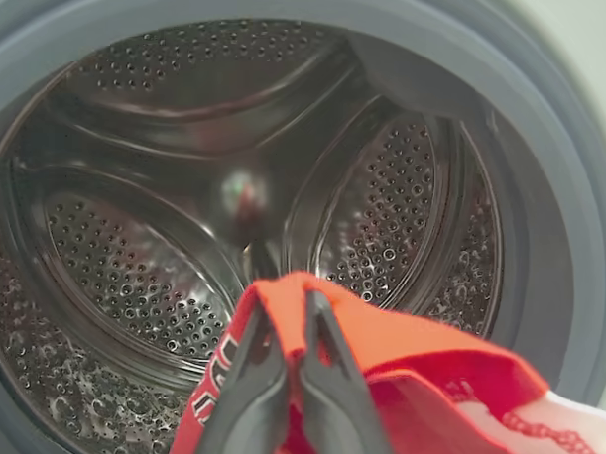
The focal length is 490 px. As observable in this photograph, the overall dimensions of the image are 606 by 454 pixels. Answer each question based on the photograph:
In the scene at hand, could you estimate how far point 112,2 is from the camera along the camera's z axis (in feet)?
0.532

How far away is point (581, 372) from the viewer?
0.237 meters

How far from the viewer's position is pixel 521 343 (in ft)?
0.773

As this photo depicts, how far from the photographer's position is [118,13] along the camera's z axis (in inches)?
6.48

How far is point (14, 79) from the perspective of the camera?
16.9 cm

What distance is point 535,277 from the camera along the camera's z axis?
8.83 inches

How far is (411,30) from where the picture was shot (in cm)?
18.0

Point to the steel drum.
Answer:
[126,268]

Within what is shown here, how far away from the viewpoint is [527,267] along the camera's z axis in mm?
227

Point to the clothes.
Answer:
[432, 377]

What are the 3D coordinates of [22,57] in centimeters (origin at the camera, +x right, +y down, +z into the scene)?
(-9.7, -5.9, 16.5)
